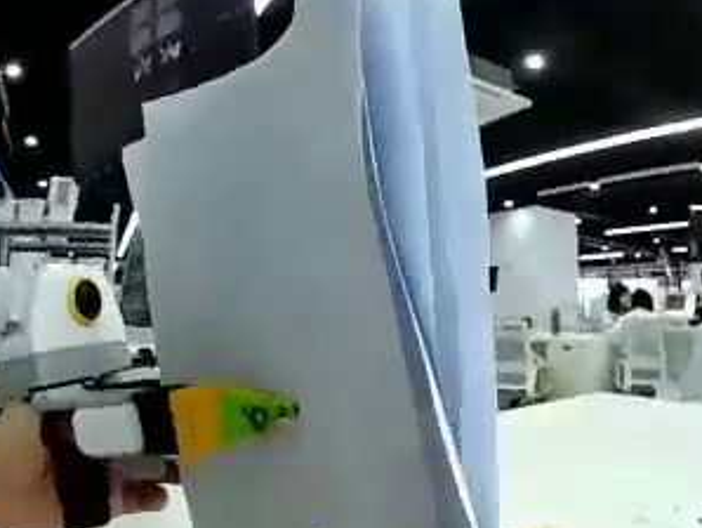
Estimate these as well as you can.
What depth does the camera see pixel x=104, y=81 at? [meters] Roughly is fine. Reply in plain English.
Roughly 0.9 meters.
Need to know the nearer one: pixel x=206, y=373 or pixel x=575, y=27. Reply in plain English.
pixel x=206, y=373
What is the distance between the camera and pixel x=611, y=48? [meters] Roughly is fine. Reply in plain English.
It's 3.0 meters away.
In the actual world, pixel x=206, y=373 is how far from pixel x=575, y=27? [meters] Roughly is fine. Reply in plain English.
Just about 3.5 meters.
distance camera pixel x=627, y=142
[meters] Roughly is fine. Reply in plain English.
It's about 4.1 meters away.
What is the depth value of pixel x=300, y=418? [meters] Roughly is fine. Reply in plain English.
Pixel x=300, y=418 sits about 0.2 meters away.
